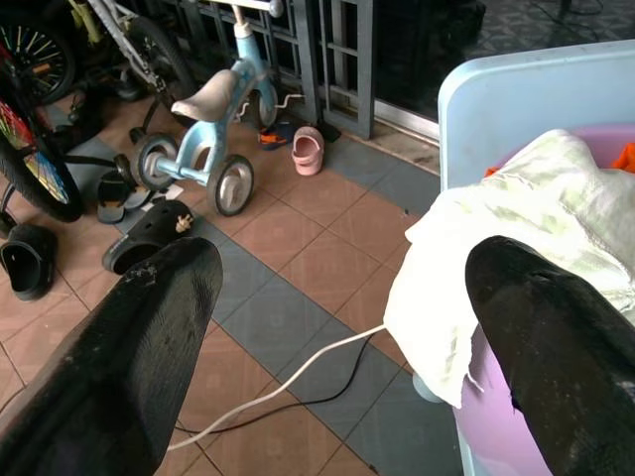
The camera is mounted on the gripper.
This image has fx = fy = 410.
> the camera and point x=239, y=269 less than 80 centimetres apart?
no
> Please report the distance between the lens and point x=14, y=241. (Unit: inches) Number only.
41.8
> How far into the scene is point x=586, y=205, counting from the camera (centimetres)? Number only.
25.4
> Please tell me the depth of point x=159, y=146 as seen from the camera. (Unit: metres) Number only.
1.197
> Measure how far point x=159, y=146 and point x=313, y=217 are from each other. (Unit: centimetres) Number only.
51.2
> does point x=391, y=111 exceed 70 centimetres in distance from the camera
yes
